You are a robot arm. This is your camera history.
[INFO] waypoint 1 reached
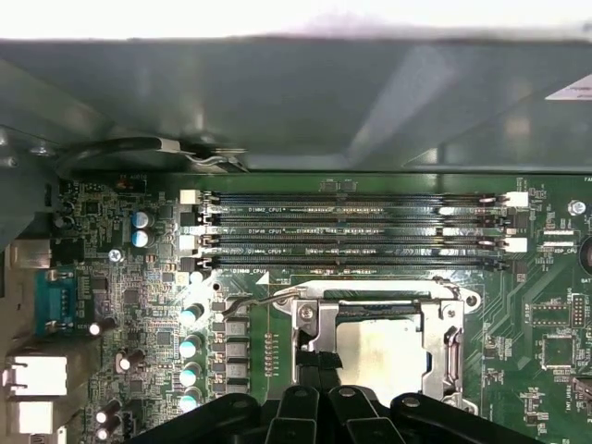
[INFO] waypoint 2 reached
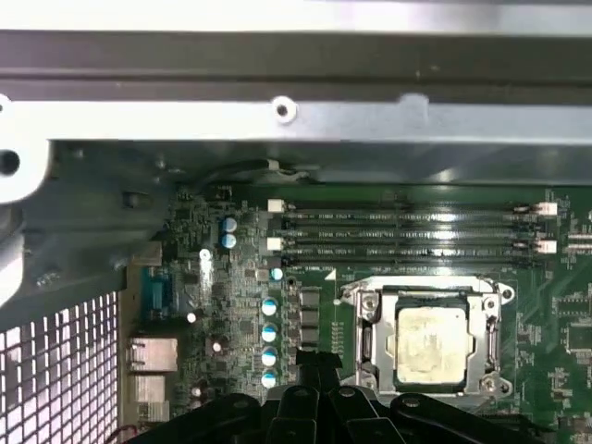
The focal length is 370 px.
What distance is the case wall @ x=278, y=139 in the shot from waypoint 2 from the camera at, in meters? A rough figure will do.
around 0.07 m
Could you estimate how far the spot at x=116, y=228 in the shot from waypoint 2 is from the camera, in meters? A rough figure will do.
around 0.13 m
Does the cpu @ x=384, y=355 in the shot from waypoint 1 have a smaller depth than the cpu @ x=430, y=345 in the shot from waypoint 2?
yep
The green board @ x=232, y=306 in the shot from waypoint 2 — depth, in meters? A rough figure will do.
around 0.22 m
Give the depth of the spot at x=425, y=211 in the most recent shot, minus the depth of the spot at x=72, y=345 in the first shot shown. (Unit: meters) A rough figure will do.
0.05 m
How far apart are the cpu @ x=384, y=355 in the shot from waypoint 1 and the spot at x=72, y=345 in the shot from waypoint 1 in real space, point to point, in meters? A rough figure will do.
around 0.14 m
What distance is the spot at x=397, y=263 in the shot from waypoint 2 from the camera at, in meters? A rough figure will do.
around 0.21 m
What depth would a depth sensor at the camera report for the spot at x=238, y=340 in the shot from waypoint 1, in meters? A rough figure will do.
around 0.18 m
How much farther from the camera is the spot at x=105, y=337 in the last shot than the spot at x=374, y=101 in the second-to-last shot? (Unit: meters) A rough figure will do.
0.08 m
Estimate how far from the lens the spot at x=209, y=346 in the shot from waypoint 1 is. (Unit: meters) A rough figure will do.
around 0.18 m
